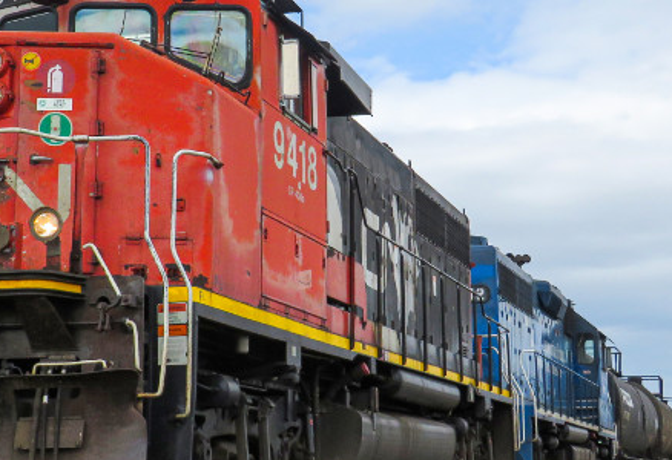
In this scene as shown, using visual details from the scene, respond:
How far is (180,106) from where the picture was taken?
827cm

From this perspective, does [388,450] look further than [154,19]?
Yes

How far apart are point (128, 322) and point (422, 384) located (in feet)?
20.6

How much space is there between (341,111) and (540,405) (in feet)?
30.3

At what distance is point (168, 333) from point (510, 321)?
12.0m

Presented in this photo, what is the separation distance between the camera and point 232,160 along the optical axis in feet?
28.2

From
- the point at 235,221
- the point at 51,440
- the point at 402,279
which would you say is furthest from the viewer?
the point at 402,279

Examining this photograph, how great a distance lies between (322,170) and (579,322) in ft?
50.0

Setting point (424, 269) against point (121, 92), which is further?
point (424, 269)

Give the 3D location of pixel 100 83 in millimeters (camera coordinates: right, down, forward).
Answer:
(-1607, -1001, 8245)

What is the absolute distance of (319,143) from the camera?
10628 mm

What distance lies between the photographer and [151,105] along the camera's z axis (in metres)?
8.27

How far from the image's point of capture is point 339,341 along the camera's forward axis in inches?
419

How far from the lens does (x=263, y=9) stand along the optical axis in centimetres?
916

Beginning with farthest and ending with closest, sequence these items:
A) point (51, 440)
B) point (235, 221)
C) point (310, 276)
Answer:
point (310, 276), point (235, 221), point (51, 440)

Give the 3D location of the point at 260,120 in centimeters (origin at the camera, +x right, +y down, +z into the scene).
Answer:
(-57, -82, 910)

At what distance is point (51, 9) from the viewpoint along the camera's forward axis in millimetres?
8870

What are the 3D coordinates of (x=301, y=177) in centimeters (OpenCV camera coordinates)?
(-29, -44, 1010)

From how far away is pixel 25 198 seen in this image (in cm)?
783

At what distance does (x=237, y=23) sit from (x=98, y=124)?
145cm

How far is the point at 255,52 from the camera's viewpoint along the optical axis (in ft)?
29.8

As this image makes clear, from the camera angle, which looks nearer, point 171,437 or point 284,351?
point 171,437

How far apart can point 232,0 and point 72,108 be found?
1.59 metres
